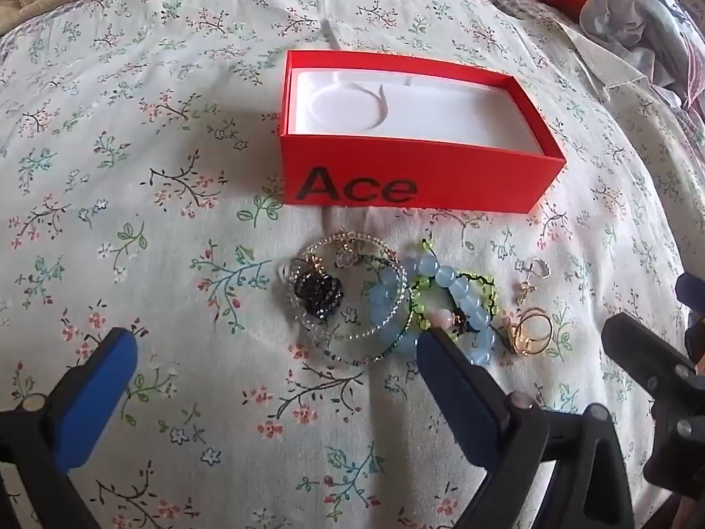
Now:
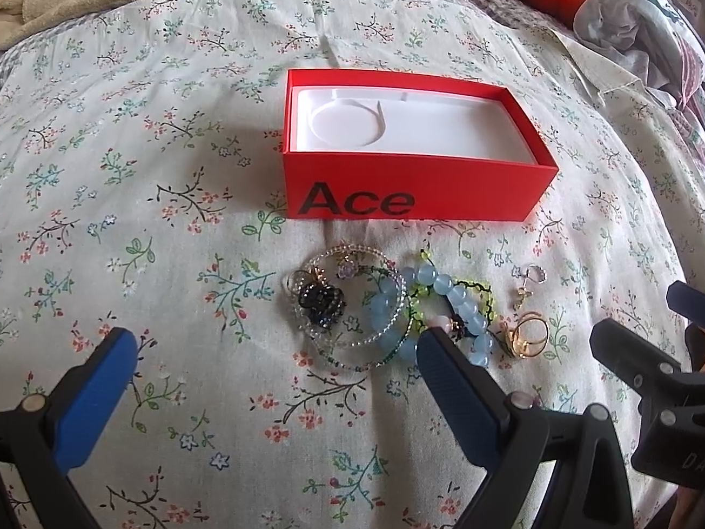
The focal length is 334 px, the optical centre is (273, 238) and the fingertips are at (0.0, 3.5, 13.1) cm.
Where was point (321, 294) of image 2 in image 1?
[319, 284]
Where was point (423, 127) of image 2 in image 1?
[427, 113]
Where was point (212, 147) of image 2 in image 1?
[208, 130]
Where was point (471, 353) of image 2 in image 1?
[473, 349]
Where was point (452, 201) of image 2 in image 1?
[455, 190]
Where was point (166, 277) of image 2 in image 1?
[158, 263]
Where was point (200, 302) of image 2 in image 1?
[193, 290]
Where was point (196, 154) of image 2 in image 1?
[192, 137]
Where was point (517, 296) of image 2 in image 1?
[521, 291]
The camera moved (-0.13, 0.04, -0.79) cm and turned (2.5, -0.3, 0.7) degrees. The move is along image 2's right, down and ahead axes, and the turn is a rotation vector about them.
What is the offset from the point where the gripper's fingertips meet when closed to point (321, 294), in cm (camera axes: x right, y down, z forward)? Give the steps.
In image 1: (319, 284)
Lens distortion: small
Without the rotation = (319, 284) rotated by (-2.5, 0.3, -0.7) degrees = (322, 298)
Parallax in y = 298 - 294 = 4 px, too small to triangulate
Depth by eye ≈ 17.9 cm
Right of the camera = (x - centre x) * depth / focal length = (321 - 273) * 17.9 / 334 = 2.6 cm
Down from the camera = (y - centre y) * depth / focal length = (294 - 238) * 17.9 / 334 = 3.0 cm
From the fingertips = (right, down, depth) - fingertips = (2.6, 3.0, 17.9) - (0.0, 3.5, 13.1) = (2.6, -0.5, 4.8) cm
Is that point where the fingertips would close? no
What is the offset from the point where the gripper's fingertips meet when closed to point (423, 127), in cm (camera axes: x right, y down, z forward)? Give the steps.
In image 1: (427, 113)
Lens distortion: too large to triangulate
Depth by eye ≈ 20.5 cm
Right of the camera ≈ 10.4 cm
Down from the camera ≈ -7.6 cm
From the fingertips = (right, down, depth) - fingertips = (10.4, -7.6, 20.5) - (0.0, 3.5, 13.1) = (10.4, -11.1, 7.4) cm
Is that point where the fingertips would close? no
